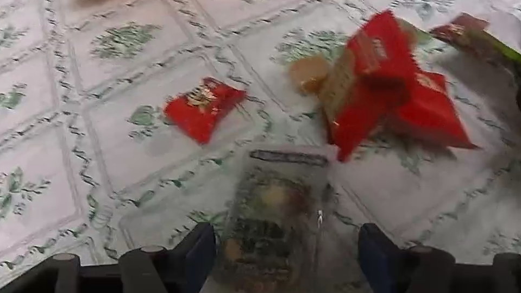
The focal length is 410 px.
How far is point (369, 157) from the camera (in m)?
0.199
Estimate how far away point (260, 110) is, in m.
0.221
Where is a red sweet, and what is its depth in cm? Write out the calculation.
Pixel: (198, 111)
Edges: (182, 129), (221, 82)
Size in the image = sqrt((221 - 182)^2 + (129 - 82)^2) = 61 px
Physical size: about 3.3 cm
Depth = focal length * physical size / size in the image = 410 * 3.3 / 61 = 22.2 cm
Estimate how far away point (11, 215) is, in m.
0.182
